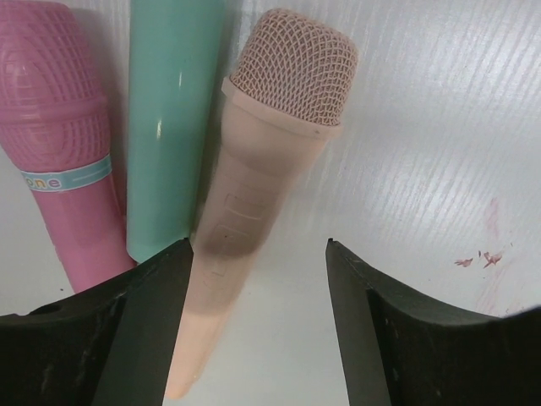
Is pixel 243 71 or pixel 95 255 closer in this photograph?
pixel 243 71

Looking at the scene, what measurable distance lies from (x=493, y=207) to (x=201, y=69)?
0.16 m

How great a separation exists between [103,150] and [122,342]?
0.10m

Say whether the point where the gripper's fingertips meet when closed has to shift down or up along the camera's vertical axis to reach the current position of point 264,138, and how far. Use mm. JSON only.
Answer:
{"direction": "up", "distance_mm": 43}

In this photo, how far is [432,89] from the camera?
15.1 cm

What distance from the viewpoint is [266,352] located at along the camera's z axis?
0.763 ft

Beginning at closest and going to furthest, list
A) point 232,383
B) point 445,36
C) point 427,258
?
point 445,36 → point 427,258 → point 232,383

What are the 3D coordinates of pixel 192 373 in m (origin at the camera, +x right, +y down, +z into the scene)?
(-0.049, 0.102, 0.201)

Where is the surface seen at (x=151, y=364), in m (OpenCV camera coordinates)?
(-0.037, 0.049, 0.101)

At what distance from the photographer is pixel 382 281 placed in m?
0.10

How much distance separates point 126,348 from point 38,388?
27mm

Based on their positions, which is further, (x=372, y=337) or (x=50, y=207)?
(x=50, y=207)

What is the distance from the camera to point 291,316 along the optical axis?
21.6cm

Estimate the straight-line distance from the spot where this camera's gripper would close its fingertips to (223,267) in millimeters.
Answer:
20

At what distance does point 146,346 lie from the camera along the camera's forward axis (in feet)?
0.32

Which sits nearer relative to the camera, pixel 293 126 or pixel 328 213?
pixel 293 126

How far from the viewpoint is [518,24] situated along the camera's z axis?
0.14 m

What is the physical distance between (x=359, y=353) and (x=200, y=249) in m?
0.09

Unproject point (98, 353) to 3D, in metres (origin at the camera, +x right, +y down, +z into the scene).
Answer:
(-0.038, 0.032, 0.071)

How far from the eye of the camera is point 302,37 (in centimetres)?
10.5

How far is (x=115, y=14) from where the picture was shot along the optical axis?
144mm

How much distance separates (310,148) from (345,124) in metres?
0.05

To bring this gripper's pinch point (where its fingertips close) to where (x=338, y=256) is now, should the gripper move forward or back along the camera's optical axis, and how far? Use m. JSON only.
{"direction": "back", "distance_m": 0.026}

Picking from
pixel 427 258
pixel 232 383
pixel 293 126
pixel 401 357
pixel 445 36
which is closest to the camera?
pixel 401 357

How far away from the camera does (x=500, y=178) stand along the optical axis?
0.553 ft

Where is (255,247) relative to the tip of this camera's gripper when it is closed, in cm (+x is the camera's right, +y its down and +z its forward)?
(-0.1, 0.0, 0.1)

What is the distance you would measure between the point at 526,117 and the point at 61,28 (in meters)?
0.20
